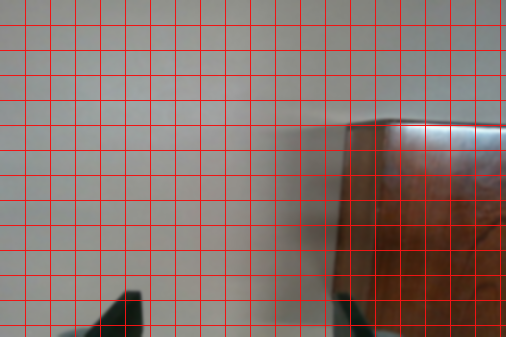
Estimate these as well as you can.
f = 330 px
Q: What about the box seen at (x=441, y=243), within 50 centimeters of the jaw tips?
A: yes
